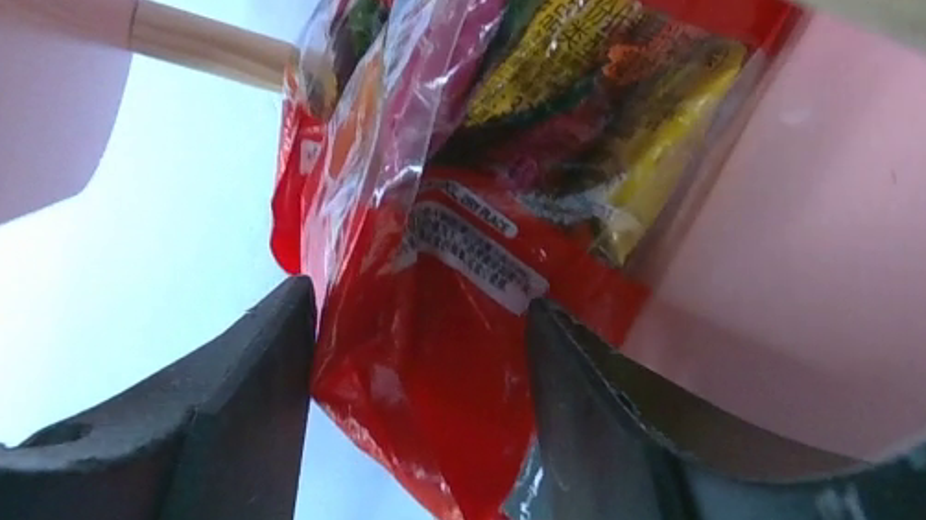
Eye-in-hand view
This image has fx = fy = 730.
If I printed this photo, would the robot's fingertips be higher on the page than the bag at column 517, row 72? no
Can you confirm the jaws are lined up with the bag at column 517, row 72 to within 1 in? no
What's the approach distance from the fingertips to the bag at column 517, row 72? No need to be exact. 3 cm
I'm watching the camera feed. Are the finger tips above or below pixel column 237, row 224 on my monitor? below
